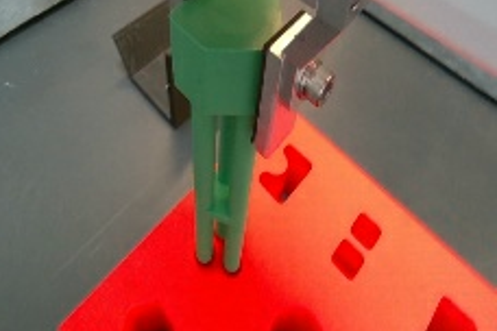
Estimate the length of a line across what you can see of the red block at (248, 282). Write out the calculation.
Physical size ≈ 26.4 cm
Opposite edges: (103, 282), (485, 282)
Size in the image = 485 - 103 = 382 px
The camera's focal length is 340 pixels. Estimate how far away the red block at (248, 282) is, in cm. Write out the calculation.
Distance from the camera = focal length * physical size / size in the image = 340 * 26.4 / 382 = 23.5 cm
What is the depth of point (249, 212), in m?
0.259
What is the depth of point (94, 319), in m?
0.221
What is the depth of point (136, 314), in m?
0.231
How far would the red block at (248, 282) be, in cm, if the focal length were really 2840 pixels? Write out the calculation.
Distance from the camera = focal length * physical size / size in the image = 2840 * 26.4 / 382 = 196.3 cm
